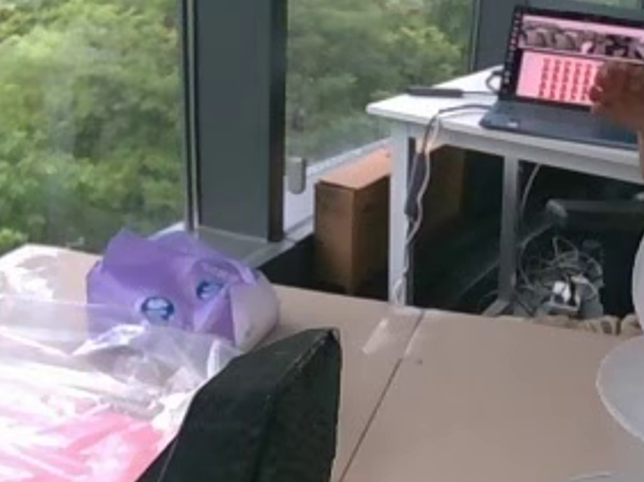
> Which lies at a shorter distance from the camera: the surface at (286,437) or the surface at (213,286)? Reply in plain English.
Looks like the surface at (286,437).
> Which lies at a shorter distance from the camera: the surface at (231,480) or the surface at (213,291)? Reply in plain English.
Looks like the surface at (231,480).
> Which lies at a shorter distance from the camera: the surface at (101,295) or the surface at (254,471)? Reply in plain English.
Looks like the surface at (254,471).
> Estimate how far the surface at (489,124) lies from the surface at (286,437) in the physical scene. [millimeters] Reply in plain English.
About 1519 millimeters, straight-line.
